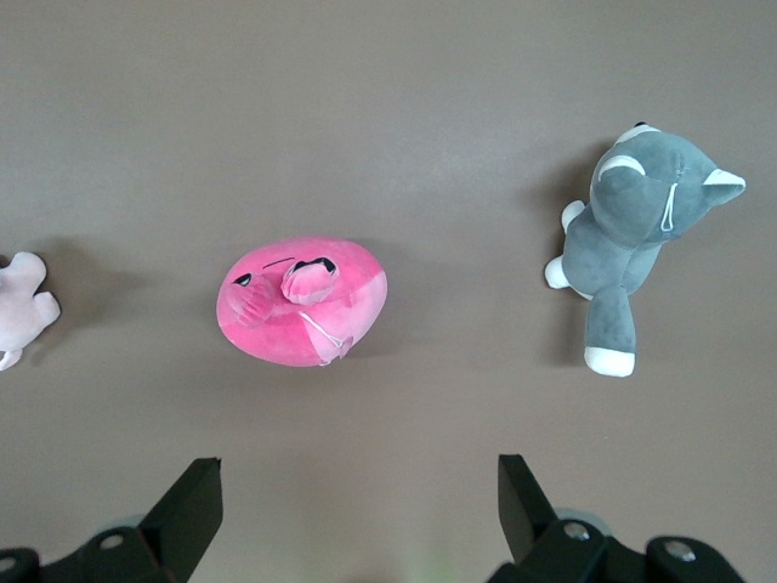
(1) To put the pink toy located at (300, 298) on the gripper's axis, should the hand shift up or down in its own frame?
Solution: Up.
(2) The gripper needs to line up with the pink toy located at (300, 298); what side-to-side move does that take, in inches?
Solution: 2.7in to the left.
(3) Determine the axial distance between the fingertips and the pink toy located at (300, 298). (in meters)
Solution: 0.261m.
